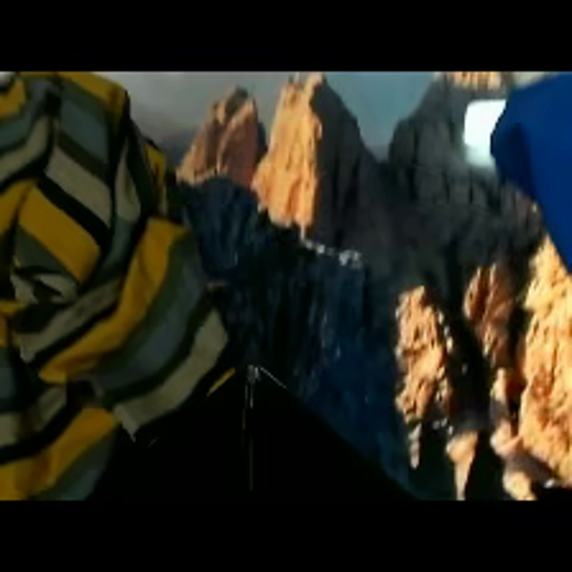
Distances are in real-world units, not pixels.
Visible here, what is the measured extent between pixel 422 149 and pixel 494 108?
0.046 meters

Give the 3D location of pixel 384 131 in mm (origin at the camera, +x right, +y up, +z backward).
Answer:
(89, 121, -382)

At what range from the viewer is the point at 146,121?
45.7 centimetres

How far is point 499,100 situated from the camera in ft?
1.166

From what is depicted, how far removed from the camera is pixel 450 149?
1.199ft

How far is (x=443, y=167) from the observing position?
14.39 inches

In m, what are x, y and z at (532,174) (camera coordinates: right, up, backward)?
(0.166, 0.083, -0.343)

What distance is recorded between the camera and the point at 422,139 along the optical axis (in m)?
0.373

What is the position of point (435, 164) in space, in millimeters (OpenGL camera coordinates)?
(117, 95, -368)

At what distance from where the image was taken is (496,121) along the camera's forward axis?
35.5 centimetres

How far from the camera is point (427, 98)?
1.225 feet

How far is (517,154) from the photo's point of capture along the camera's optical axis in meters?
0.348

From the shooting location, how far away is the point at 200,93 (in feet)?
1.447
